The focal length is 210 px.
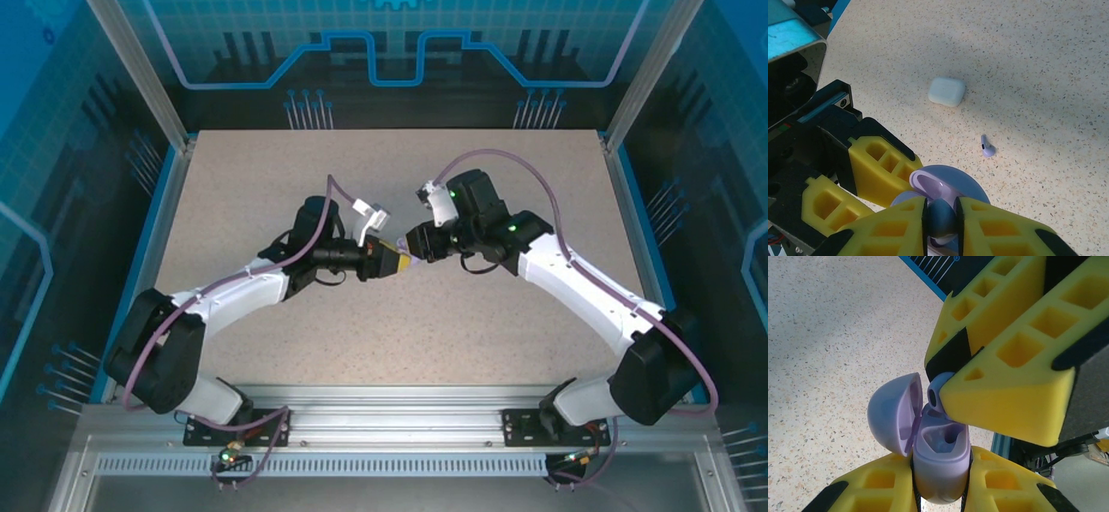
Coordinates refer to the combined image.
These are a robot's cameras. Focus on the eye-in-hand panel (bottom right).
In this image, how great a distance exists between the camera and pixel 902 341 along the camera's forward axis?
15.66 inches

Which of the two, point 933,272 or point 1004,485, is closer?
point 1004,485

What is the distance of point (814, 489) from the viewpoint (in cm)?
20.3

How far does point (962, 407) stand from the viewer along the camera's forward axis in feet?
0.226

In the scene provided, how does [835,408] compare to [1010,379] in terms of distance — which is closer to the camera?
[1010,379]

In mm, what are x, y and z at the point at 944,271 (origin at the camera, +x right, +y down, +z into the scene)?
(18, -333, 612)

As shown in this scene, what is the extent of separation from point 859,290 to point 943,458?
0.416 metres

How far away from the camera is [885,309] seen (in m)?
0.413

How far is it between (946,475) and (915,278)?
589 millimetres

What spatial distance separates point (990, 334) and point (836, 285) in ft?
1.242

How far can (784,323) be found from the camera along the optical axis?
270 millimetres

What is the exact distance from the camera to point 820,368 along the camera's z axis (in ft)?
0.883

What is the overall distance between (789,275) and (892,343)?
7.15 inches

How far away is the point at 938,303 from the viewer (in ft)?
1.868

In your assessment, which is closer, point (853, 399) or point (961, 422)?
point (961, 422)

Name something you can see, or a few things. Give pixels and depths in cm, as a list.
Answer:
- lavender charging case (941, 462): 6.4 cm

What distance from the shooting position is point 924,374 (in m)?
0.387

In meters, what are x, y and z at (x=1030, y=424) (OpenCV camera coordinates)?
(0.028, 0.012, 0.062)
